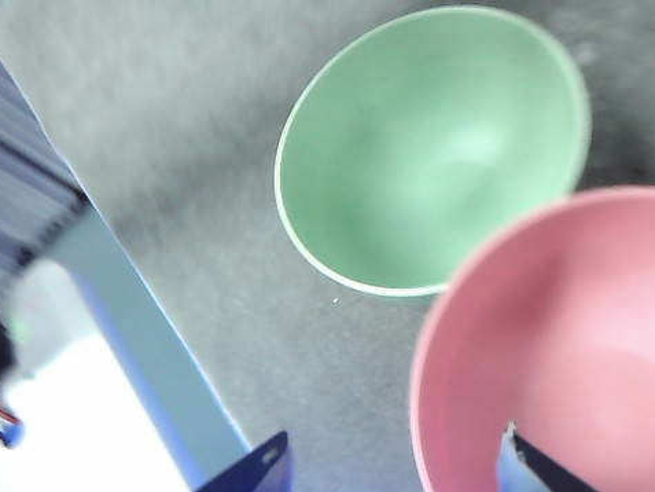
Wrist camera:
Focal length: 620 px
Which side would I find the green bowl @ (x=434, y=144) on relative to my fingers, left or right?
right
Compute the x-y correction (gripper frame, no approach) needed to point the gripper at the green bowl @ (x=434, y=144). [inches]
right: 0.9, up: 1.7
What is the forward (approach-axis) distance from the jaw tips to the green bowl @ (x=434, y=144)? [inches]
9.8
